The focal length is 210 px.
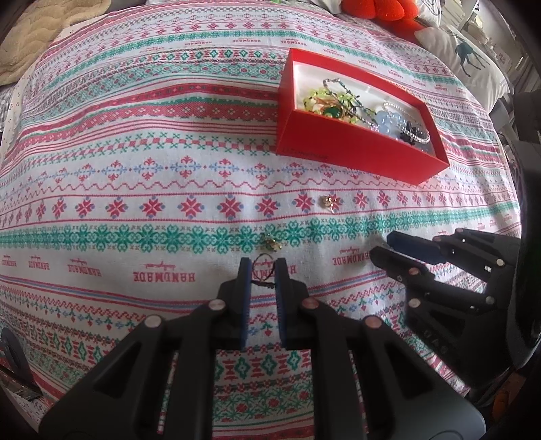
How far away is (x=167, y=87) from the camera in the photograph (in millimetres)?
169

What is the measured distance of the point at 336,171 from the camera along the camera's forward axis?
0.182m

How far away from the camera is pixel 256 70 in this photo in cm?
19.9

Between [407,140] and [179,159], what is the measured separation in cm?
21.0

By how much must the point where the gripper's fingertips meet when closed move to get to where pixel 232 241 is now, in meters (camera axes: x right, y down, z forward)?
(-0.020, -0.015, 0.012)

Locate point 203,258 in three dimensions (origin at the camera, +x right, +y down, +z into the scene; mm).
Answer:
(-39, 29, 131)

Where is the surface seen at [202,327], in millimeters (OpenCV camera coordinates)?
(-22, 41, 65)

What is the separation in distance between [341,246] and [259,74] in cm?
20.1

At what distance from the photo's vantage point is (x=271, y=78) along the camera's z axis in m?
0.202

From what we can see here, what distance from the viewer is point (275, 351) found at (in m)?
0.119

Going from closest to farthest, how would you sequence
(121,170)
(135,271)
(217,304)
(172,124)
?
(217,304), (135,271), (121,170), (172,124)

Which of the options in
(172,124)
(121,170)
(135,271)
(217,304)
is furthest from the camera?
(172,124)

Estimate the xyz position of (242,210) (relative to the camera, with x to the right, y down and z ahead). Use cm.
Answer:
(-1.4, -0.3, 15.2)

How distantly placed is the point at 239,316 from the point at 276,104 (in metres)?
0.198

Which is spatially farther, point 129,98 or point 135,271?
point 129,98

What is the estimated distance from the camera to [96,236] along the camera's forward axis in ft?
0.364

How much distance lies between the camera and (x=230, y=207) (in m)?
0.150

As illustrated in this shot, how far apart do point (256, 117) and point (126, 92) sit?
0.152 metres

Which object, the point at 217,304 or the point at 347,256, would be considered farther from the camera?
the point at 347,256

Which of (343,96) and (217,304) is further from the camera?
(343,96)

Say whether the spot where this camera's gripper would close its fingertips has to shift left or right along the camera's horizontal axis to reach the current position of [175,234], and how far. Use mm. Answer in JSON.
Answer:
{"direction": "left", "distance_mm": 57}

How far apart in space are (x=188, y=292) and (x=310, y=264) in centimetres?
8.8

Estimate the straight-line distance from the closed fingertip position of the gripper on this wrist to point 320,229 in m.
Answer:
0.057

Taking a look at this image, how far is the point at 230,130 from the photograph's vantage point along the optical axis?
176 mm

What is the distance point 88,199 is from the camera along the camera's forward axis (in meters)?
0.118

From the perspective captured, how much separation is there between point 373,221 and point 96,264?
227mm

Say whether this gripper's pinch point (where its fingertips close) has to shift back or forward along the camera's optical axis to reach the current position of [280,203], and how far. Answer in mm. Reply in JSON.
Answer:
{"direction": "forward", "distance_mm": 30}
